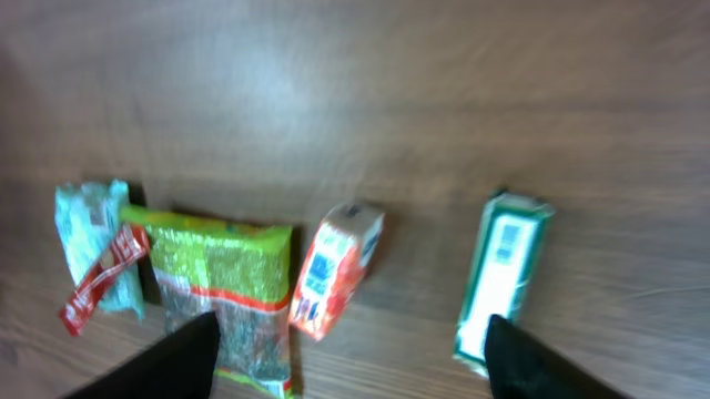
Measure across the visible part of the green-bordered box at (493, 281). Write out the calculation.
Physical span ≈ 2.7 cm
Opposite edges: (471, 274), (524, 292)
Span in the image = √((524 - 471)² + (292 - 274)²) = 56 px
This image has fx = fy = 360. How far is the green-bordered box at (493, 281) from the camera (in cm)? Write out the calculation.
Depth = focal length × physical span / span in the image = 360 × 2.7 / 56 = 17.4 cm
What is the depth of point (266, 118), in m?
0.248
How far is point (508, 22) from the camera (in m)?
0.181
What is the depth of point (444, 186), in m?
0.213
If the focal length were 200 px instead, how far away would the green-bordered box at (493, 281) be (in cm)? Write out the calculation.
Depth = focal length × physical span / span in the image = 200 × 2.7 / 56 = 9.6 cm
